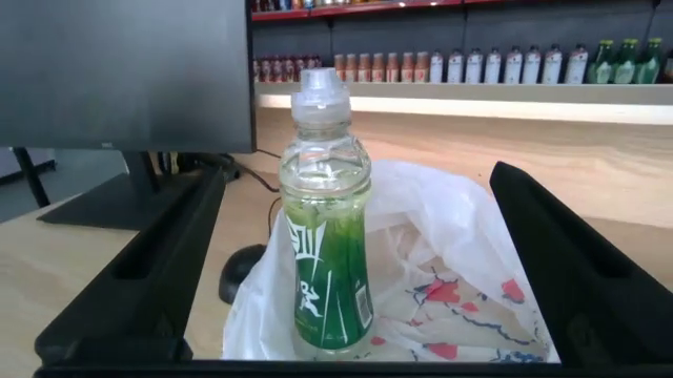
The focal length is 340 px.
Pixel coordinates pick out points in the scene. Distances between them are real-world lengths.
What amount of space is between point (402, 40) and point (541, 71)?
0.723m

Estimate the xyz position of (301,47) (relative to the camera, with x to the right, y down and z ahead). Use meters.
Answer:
(-0.204, -0.848, 2.079)

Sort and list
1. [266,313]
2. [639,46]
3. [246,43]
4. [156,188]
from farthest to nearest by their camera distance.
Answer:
1. [639,46]
2. [156,188]
3. [246,43]
4. [266,313]

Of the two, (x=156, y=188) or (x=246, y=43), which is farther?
(x=156, y=188)

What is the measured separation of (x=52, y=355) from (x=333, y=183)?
0.183 meters

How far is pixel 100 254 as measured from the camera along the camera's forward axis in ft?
1.605

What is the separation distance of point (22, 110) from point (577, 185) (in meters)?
0.921

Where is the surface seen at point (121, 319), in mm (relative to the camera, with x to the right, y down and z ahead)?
(-40, 25, 65)

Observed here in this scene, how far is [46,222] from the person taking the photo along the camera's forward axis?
1.924ft

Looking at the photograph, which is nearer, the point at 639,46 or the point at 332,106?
the point at 332,106

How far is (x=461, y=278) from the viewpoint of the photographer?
0.396m

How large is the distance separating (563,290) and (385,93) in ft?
1.396

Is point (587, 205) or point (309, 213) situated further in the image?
point (587, 205)

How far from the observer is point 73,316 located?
0.066m

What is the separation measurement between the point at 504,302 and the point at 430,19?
1835mm

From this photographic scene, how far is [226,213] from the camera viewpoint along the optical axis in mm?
576

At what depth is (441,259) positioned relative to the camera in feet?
1.322

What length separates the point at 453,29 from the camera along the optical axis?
6.000ft

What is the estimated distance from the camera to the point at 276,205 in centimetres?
59.0

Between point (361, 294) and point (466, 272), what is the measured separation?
0.146 metres

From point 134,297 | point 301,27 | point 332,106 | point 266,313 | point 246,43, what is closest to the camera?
point 134,297

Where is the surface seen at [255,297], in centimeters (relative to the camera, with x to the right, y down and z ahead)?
(-6.8, 9.2, 29.2)

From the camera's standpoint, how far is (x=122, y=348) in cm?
6.1
